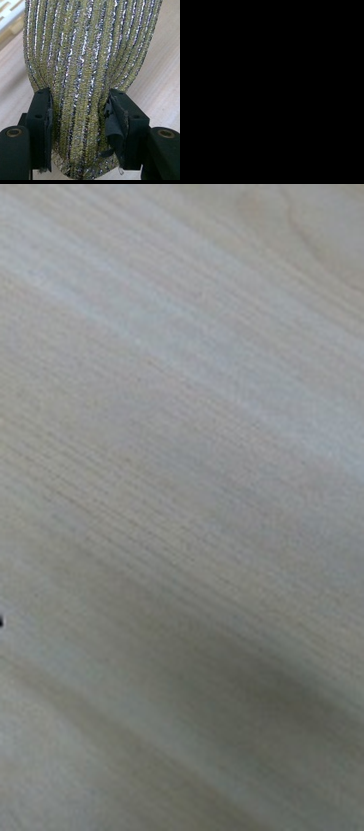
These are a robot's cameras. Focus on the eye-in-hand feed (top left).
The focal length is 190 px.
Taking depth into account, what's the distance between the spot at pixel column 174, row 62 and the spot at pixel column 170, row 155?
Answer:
about 6.1 inches
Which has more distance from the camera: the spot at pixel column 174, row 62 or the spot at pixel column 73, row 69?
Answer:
the spot at pixel column 174, row 62
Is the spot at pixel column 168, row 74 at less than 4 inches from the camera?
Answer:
no
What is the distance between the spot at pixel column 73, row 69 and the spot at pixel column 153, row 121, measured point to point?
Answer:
about 4.7 inches
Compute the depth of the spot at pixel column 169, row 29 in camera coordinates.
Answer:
about 8.2 inches
